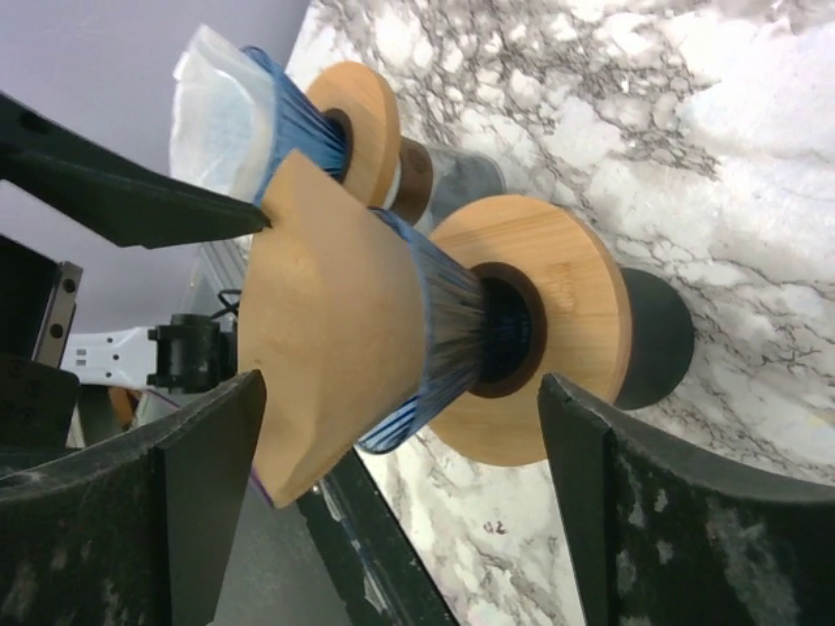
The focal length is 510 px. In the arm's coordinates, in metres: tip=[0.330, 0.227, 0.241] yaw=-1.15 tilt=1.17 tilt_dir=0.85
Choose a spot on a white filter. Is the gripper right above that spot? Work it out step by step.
White filter: at (225, 97)
Spot straight below the gripper: (661, 379)
Gap right in the picture ≈ -0.139 m
Gap up in the picture ≈ 0.151 m
Picture right, in the arm's axes = (cos(yaw), sin(yaw)) = (cos(-1.15), sin(-1.15)) = (0.408, -0.913)
Picture up, in the arm's axes = (-sin(yaw), cos(yaw)) = (0.913, 0.408)
Move = gap right * picture right + gap up * picture up = -0.139 * (0.408, -0.913) + 0.151 * (0.913, 0.408) = (0.081, 0.189) m
Target = tip + move = (0.330, 0.227) + (0.081, 0.189) = (0.411, 0.416) m
Length of the move = sqrt(0.081^2 + 0.189^2) = 0.206 m
Lined up (within 0.02 m)? 0.206 >= 0.02, so no
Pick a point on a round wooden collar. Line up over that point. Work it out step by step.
Round wooden collar: at (349, 88)
Spot straight below the gripper: (661, 379)
Gap right in the picture ≈ -0.128 m
Gap up in the picture ≈ 0.182 m
Picture right, in the arm's axes = (cos(yaw), sin(yaw)) = (cos(-1.15), sin(-1.15)) = (0.408, -0.913)
Picture up, in the arm's axes = (-sin(yaw), cos(yaw)) = (0.913, 0.408)
Move = gap right * picture right + gap up * picture up = -0.128 * (0.408, -0.913) + 0.182 * (0.913, 0.408) = (0.114, 0.191) m
Target = tip + move = (0.330, 0.227) + (0.114, 0.191) = (0.444, 0.418) m
Length of the move = sqrt(0.114^2 + 0.191^2) = 0.222 m
Lined up before moving (within 0.02 m)? 0.222 >= 0.02, so no
